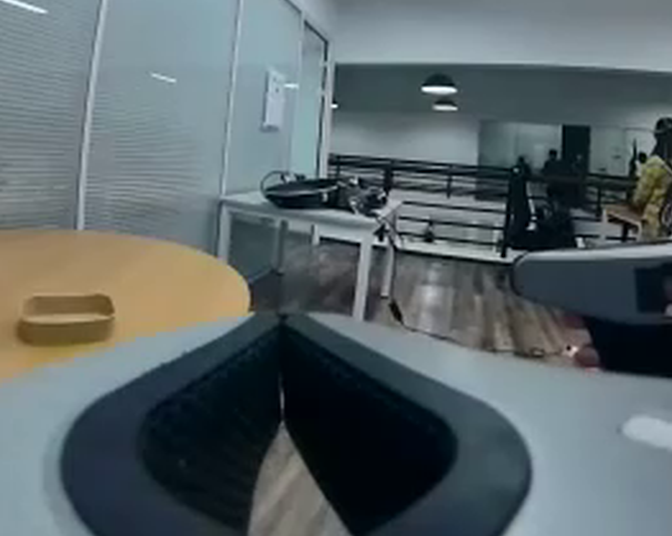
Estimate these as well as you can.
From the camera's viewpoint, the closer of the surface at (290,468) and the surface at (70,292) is the surface at (70,292).
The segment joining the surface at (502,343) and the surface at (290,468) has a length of 1.60 m.
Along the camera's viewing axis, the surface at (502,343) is 2.51 m out.
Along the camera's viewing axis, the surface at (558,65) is 3.66 m out.
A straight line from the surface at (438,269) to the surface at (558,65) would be 2.63 m long.
